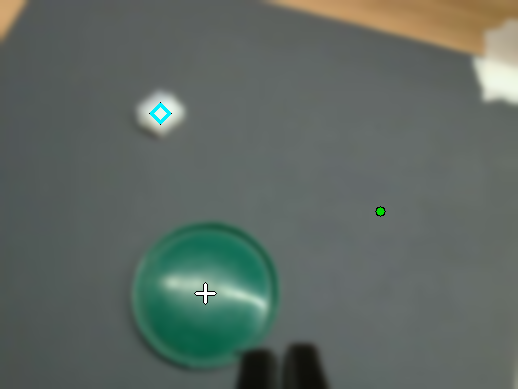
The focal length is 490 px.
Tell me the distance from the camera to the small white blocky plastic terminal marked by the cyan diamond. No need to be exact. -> 347 mm
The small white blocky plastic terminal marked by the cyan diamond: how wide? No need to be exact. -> 33 mm
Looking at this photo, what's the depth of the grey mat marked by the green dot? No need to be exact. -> 346 mm
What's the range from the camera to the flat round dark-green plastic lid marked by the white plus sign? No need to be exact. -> 301 mm
